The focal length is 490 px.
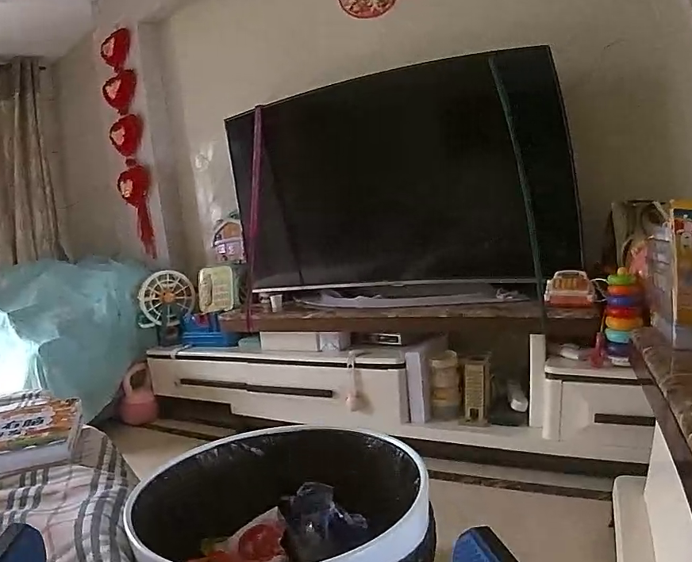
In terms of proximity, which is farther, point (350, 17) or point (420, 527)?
point (350, 17)

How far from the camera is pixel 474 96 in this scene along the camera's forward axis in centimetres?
135.8

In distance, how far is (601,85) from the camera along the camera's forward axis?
1373 mm

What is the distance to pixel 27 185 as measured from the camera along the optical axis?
2.439 metres

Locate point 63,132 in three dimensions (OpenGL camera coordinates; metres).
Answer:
(-1.695, 1.032, -2.626)

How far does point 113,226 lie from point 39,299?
0.666m

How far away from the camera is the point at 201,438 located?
1685mm

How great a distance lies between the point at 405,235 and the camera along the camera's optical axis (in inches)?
60.70

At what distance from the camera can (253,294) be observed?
6.063 feet

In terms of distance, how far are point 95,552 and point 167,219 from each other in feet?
6.978

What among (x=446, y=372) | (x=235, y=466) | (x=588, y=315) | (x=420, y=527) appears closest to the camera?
(x=420, y=527)

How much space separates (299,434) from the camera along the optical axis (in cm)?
38.5

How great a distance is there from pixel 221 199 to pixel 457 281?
1147mm

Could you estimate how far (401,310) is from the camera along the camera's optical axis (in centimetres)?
145.8

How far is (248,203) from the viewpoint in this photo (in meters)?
1.767

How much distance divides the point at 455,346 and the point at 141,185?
159.7cm

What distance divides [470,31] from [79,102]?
2220mm

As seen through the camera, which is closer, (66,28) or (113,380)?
(113,380)

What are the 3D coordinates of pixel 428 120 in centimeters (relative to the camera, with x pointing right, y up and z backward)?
(26.6, 49.5, -143.7)

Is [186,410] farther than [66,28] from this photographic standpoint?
No

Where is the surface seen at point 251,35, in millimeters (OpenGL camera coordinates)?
(-352, 1105, -1943)

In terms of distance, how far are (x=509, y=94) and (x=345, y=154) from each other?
57.5cm

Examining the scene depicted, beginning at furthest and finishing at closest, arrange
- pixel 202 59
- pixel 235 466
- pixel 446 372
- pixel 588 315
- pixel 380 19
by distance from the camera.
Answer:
1. pixel 202 59
2. pixel 380 19
3. pixel 446 372
4. pixel 588 315
5. pixel 235 466
